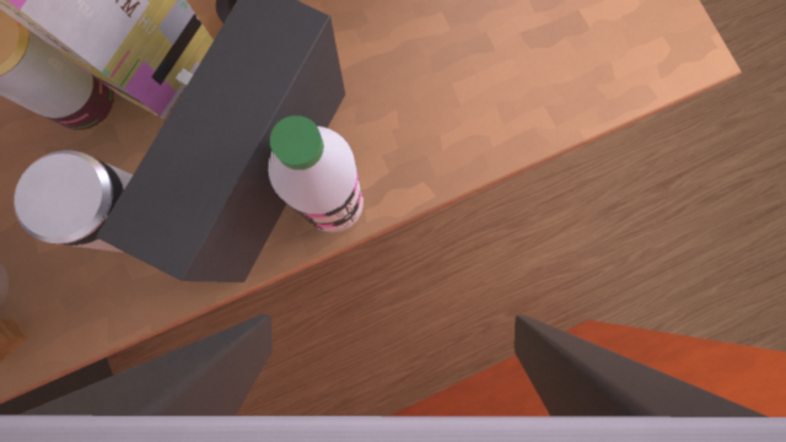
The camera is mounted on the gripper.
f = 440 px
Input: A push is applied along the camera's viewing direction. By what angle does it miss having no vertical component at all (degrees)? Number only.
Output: 82
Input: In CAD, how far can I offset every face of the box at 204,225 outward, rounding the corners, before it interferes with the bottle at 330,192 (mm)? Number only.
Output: 10
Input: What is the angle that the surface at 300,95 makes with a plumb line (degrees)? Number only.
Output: 0
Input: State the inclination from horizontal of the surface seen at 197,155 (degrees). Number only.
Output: 0
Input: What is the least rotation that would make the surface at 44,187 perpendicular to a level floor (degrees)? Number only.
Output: 90
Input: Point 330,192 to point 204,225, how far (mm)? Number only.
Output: 92
